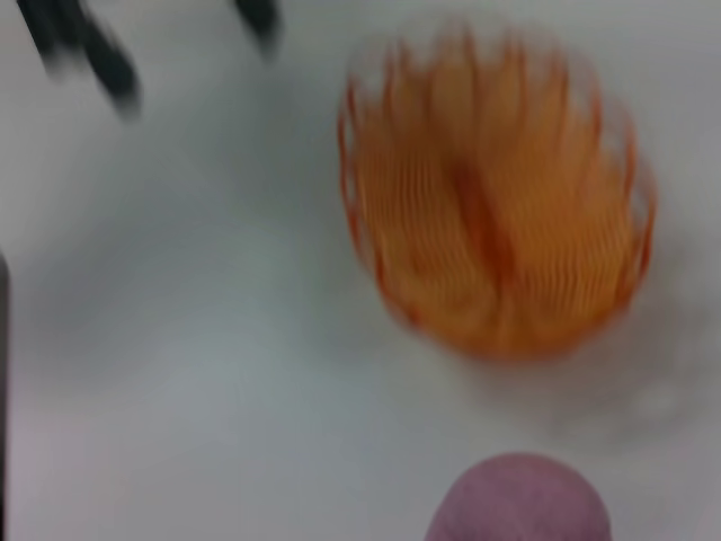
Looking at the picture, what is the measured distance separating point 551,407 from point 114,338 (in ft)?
0.76

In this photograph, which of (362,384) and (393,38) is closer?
(362,384)

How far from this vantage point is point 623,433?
0.991 feet

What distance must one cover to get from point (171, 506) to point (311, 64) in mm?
284

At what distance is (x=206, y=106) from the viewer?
17.81 inches

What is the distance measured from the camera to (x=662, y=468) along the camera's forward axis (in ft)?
0.96

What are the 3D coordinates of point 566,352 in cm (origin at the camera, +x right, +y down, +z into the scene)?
(9.4, 3.8, 32.4)

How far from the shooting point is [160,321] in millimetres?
376

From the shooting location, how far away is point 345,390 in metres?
0.34

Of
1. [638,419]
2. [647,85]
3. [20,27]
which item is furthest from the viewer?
[20,27]

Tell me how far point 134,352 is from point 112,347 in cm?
1.4

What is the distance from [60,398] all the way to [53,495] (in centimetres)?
5.1

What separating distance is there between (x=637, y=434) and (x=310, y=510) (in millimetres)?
148

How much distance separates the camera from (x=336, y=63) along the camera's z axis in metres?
0.45

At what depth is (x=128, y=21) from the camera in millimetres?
511

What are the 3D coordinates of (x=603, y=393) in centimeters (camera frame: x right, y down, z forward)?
(10.7, 5.5, 31.2)

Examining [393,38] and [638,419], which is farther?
[393,38]

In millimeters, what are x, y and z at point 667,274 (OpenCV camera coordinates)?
(145, 1, 334)

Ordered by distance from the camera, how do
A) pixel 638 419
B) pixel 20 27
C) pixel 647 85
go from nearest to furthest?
pixel 638 419, pixel 647 85, pixel 20 27

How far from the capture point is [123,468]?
1.093ft

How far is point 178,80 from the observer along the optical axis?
0.47 m

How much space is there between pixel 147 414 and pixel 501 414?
6.97 inches
